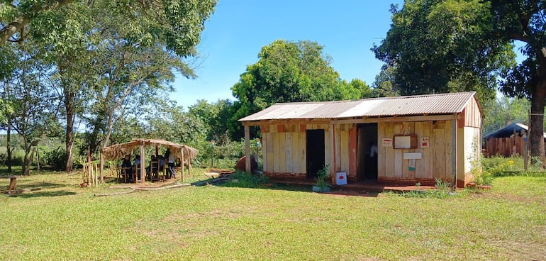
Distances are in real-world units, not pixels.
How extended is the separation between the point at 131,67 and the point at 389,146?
14.8 m

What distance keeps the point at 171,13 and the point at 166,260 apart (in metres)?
6.81

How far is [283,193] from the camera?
39.7 ft

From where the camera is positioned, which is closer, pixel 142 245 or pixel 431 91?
pixel 142 245

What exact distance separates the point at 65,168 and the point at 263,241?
68.9 ft

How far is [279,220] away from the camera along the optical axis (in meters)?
8.27

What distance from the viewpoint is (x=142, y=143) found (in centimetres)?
1524

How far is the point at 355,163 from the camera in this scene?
1345cm

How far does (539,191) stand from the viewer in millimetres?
11234

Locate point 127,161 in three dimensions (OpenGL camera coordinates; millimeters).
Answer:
(-6276, -1328, -16500)

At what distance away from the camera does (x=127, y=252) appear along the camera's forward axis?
6176 mm

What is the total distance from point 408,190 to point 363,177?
9.35ft

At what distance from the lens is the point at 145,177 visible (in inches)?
672

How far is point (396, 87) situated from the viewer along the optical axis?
33.7 meters

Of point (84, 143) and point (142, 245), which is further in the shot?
point (84, 143)

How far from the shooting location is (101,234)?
24.1 feet

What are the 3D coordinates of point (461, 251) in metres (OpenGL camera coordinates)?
(2.88, -1.85, -5.85)

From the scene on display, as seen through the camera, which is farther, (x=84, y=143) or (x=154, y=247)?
(x=84, y=143)

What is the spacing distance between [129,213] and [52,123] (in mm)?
15041

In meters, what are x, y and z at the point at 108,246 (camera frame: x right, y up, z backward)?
(-2.78, -1.97, -6.50)

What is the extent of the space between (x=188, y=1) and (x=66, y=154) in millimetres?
17835

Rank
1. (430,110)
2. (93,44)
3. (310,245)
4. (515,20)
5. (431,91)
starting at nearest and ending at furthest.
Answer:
1. (310,245)
2. (430,110)
3. (93,44)
4. (515,20)
5. (431,91)

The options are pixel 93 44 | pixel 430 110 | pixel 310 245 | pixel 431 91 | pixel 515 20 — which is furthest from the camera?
pixel 431 91
